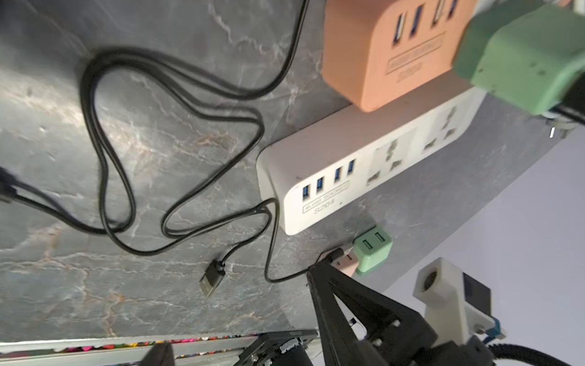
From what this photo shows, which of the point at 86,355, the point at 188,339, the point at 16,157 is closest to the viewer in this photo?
the point at 16,157

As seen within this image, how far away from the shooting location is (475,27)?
0.154 meters

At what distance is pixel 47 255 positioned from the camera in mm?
134

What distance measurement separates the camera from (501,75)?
15.1cm

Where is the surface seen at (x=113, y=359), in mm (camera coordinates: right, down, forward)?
(-149, 138, 236)

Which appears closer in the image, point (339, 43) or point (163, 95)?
point (163, 95)

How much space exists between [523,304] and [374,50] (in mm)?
699

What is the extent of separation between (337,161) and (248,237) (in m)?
0.095

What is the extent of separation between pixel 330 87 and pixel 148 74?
9.9 cm

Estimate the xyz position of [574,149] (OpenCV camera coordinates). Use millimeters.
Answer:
(541, -60, 669)

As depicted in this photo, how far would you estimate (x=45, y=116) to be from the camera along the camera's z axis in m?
0.098

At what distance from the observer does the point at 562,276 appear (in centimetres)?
63.3

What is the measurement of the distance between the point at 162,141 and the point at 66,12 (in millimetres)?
57

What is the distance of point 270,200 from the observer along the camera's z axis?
20.3cm

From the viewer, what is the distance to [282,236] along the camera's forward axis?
0.843 ft

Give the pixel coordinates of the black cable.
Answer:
[107,142]

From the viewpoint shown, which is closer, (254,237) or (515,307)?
(254,237)

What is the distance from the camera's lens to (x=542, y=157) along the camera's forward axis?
0.677m
